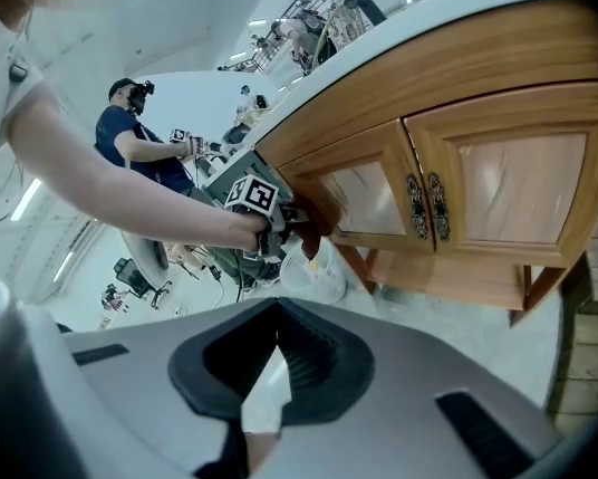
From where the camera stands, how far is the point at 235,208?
0.986ft

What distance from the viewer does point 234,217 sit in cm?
28.4

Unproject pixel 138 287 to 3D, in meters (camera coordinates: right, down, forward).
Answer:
(-3.190, 1.083, 2.542)

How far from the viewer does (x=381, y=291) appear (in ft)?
2.255

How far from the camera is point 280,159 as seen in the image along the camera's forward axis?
1.053ft

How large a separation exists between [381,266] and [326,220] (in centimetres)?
34.6

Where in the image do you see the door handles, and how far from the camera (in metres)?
(437, 207), 0.217 metres

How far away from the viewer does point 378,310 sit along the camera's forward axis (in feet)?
2.126

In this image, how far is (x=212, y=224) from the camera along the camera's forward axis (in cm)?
25.6

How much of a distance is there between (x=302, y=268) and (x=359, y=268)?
286 millimetres

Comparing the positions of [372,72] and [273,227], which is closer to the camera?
[372,72]

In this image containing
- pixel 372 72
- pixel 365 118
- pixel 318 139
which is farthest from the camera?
pixel 318 139

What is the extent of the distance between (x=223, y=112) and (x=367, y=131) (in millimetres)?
4042

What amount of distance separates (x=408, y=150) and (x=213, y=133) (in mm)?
3718

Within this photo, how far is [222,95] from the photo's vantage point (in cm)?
275.6

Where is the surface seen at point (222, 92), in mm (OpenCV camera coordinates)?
(-1680, -3329, 2747)

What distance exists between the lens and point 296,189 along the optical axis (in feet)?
1.249

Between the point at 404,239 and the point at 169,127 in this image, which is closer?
the point at 404,239
